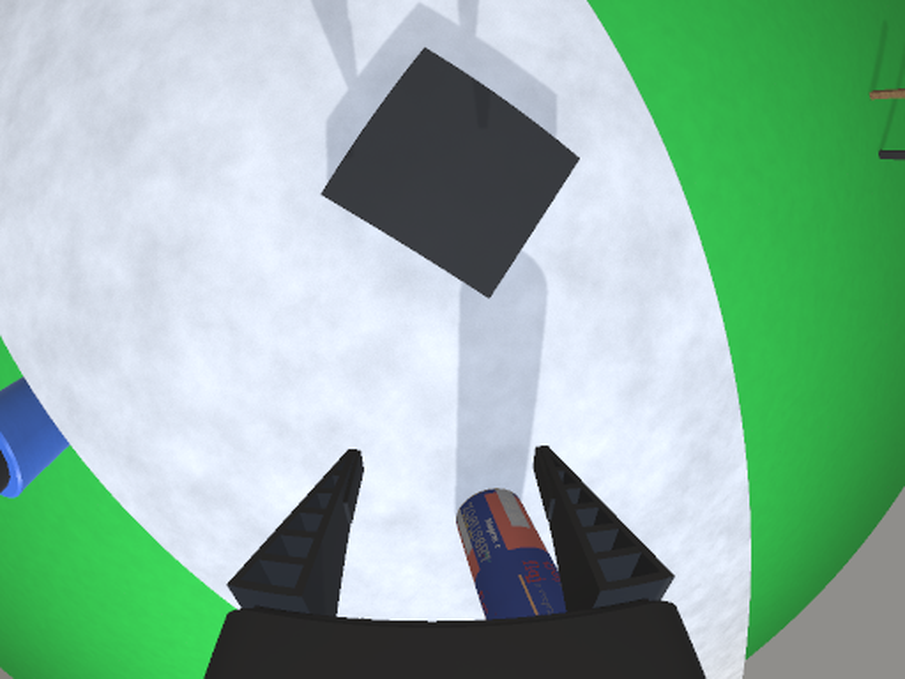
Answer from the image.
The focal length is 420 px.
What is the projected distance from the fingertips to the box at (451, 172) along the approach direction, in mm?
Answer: 102
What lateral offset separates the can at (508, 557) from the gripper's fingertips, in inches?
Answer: right by 1.4
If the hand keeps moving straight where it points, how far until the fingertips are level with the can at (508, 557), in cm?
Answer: 4.4
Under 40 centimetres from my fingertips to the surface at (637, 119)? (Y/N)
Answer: Y.
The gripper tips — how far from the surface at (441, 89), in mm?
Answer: 174
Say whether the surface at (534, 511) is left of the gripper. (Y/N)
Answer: N.
